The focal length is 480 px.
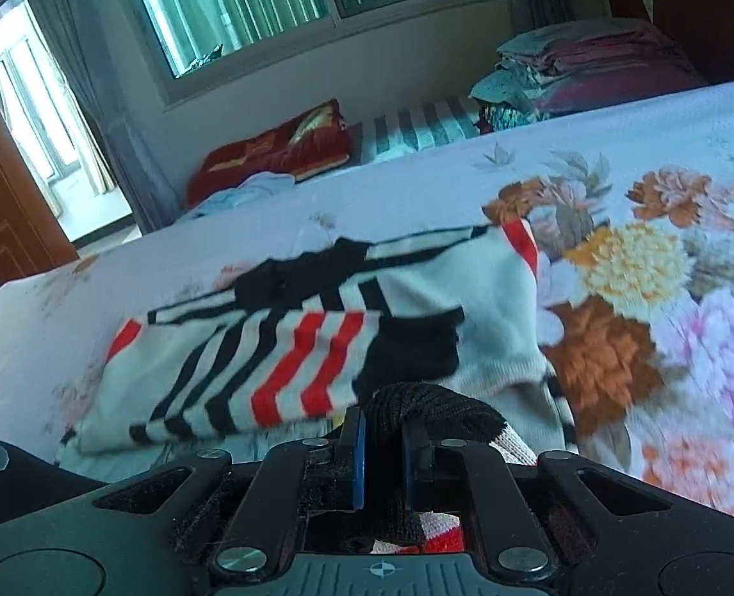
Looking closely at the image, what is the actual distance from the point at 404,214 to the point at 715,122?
44.6cm

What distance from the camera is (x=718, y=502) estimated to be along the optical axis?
0.19 meters

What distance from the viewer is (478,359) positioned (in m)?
0.32

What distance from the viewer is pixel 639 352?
297mm

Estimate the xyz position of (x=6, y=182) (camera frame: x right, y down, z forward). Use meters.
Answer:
(-2.124, -0.687, 2.155)

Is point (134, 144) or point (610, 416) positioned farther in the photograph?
point (134, 144)

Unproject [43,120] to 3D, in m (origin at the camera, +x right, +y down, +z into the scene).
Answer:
(-3.013, -1.651, 3.463)

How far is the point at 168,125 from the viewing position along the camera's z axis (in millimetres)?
2005

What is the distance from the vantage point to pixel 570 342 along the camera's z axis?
328mm

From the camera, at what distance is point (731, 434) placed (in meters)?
0.22

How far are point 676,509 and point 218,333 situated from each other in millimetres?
435

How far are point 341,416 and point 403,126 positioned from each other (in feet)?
5.26

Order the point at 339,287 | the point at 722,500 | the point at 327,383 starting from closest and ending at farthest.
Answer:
1. the point at 722,500
2. the point at 327,383
3. the point at 339,287

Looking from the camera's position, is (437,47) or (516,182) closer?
(516,182)

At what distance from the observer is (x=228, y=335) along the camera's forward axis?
43.8 cm

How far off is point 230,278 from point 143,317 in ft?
0.40

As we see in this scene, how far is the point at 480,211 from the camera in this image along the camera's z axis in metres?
0.51

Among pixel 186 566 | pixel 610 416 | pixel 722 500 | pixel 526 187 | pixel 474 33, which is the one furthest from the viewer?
pixel 474 33

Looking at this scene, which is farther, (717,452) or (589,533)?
(717,452)

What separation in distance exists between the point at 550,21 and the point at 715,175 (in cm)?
162.2

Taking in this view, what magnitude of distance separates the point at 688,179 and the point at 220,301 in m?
0.54

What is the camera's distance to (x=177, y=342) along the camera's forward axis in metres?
0.48

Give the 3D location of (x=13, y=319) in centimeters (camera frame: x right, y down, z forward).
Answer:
(-67.7, 3.8, 72.8)
